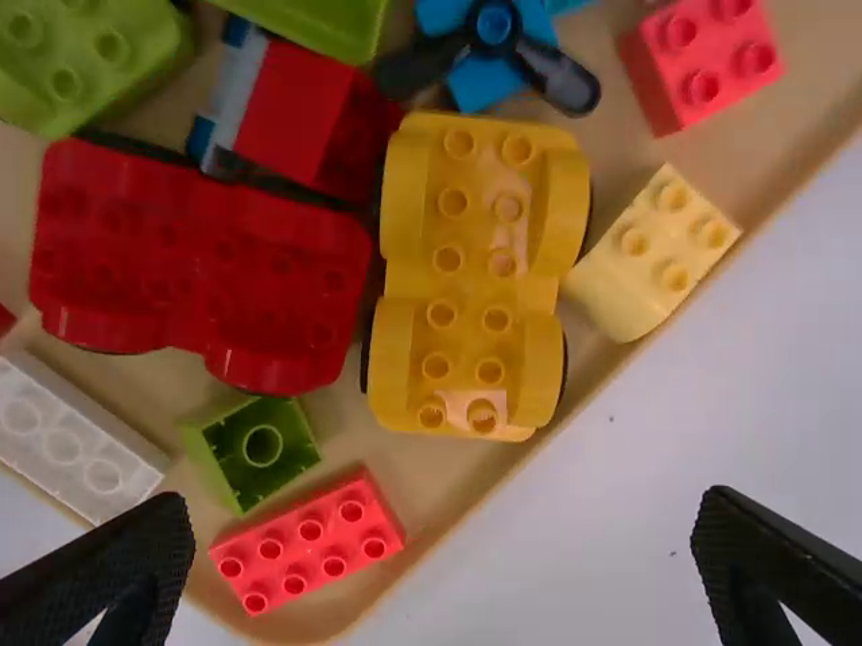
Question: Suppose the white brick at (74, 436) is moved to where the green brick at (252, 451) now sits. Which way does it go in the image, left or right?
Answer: Right.

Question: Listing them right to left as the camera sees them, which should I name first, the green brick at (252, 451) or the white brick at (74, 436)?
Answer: The green brick.

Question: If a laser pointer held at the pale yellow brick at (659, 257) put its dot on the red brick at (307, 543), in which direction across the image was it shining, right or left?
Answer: Left.

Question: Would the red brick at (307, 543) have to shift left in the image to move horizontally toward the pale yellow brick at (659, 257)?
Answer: No.

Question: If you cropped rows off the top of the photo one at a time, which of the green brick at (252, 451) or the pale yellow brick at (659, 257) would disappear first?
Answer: The pale yellow brick.

